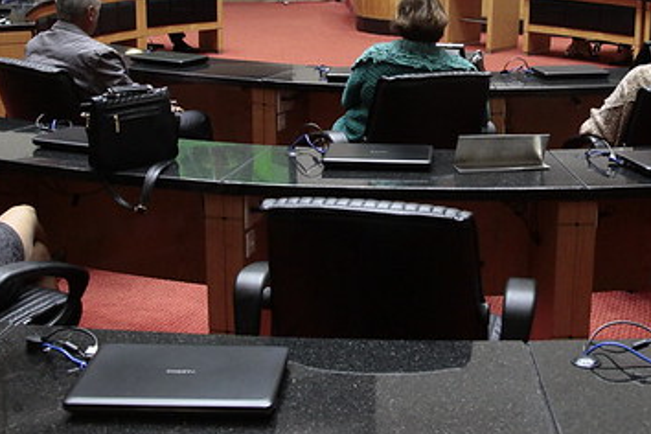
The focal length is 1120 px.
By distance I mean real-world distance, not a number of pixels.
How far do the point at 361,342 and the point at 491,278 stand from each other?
1.81 meters

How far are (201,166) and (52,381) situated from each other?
5.45 ft

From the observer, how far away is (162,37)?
465 inches

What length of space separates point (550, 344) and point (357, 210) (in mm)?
495

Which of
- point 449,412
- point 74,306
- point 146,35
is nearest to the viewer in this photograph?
point 449,412

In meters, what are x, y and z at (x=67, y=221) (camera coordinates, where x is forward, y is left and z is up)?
(4.34, 0.96, -0.01)

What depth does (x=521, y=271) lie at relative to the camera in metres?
3.93

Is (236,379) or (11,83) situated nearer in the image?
(236,379)

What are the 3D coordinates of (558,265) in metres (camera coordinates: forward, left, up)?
(3.50, -0.73, -0.15)

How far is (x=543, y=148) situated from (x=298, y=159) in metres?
0.81

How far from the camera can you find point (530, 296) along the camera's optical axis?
255cm

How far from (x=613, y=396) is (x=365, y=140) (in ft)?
8.28

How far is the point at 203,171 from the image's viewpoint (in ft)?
11.9

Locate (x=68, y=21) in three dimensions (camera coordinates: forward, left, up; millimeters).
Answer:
(5377, 1197, 923)

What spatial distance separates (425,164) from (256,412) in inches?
68.1

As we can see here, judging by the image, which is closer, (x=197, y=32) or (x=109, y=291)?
(x=109, y=291)

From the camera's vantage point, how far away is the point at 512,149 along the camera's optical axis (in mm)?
3540

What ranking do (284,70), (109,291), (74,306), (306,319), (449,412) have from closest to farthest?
1. (449,412)
2. (306,319)
3. (74,306)
4. (109,291)
5. (284,70)

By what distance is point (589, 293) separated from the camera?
3556 mm

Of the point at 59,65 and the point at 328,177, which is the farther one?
the point at 59,65

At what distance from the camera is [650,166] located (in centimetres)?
343

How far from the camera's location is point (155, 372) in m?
2.03

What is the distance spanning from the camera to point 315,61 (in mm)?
10683
